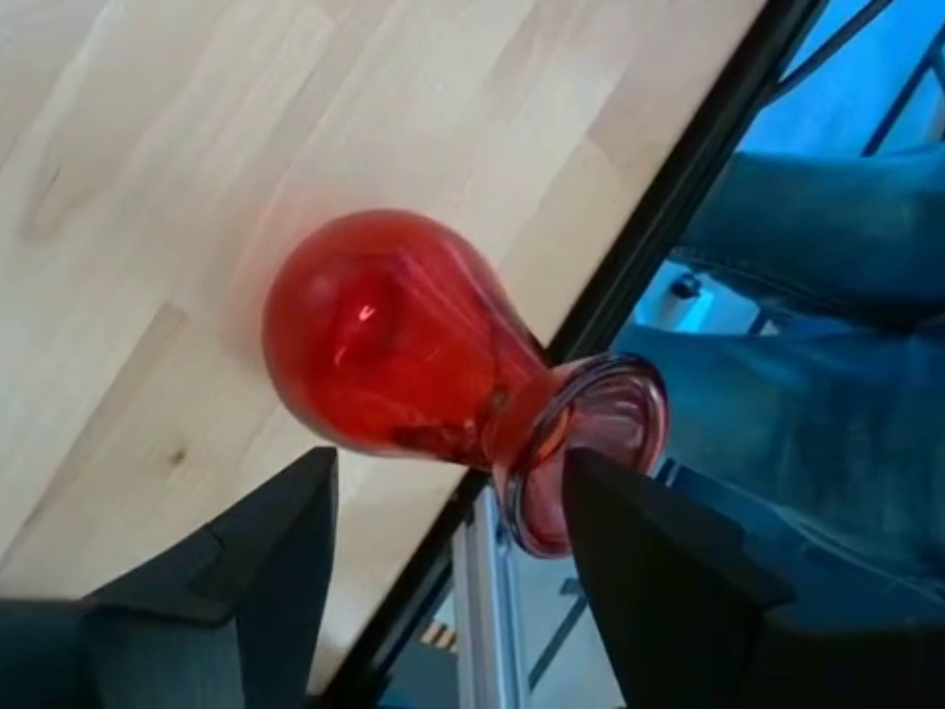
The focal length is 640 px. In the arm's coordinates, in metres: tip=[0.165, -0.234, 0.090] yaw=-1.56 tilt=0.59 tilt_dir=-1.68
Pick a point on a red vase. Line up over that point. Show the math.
Red vase: at (412, 375)
Spot straight below the gripper: (240, 317)
Gap right in the picture ≈ 0.014 m
Gap up in the picture ≈ 0.003 m
Picture right, in the arm's axes = (cos(yaw), sin(yaw)) = (cos(-1.56), sin(-1.56)) = (0.011, -1.000)
Picture up, in the arm's axes = (-sin(yaw), cos(yaw)) = (1.000, 0.011)
Move = gap right × picture right + gap up × picture up = 0.014 × (0.011, -1.000) + 0.003 × (1.000, 0.011) = (0.003, -0.014) m
Target = tip + move = (0.165, -0.234) + (0.003, -0.014) = (0.168, -0.248) m
Distance to move = √(0.003² + (-0.014)²) = 0.014 m
Lined up before the move (within 0.02 m)? 0.014 < 0.02, so yes
